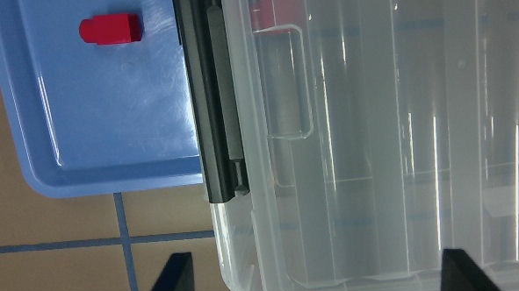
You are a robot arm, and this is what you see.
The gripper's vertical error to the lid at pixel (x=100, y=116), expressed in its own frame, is 1.8 cm up.
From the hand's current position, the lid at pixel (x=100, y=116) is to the left.
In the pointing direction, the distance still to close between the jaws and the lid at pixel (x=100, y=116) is 32.3 cm.
